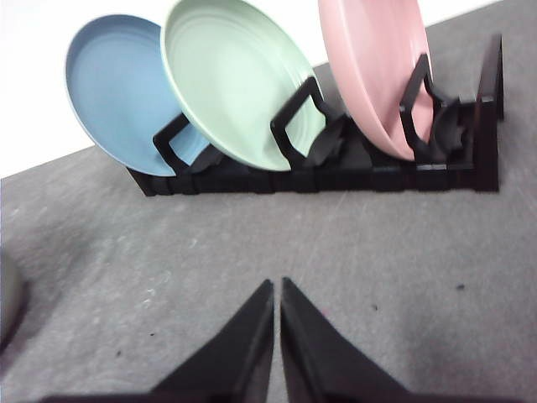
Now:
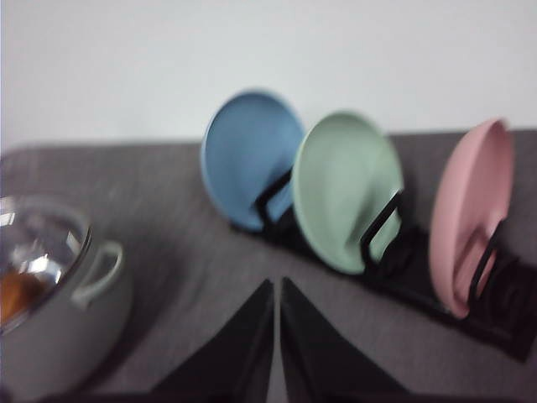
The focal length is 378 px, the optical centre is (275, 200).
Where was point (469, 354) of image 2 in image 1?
[431, 207]
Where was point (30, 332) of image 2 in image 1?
out of view
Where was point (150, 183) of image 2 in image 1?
[58, 189]
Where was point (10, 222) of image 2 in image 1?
out of view
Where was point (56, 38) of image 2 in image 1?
out of view
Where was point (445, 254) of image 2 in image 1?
[343, 48]
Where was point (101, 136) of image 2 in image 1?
[9, 169]
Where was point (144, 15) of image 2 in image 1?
[12, 14]
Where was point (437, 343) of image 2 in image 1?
[391, 210]
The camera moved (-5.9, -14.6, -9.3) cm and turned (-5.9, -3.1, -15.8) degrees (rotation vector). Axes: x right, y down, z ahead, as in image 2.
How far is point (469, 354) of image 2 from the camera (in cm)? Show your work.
Match in image 1: (431, 207)
Lens distortion: small
With the camera's turn undone = (431, 207) rotated by (5.9, 3.1, 15.8) degrees = (452, 214)
Parallax in y = 214 - 354 = -140 px
Pixels from centre = 214 - 200 = 14 px
Depth = (focal length * move down - pixels from centre * move ahead) / parallax = (378 * (-14.6) - 14 * (-9.3)) / (-140) = (-5518.8 - (-130.2)) / (-140) = -5388.6 / (-140) = 38.5 cm
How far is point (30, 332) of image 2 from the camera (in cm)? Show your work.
Match in image 1: out of view, so can't triangulate
Depth by eye ≈ 34.6 cm
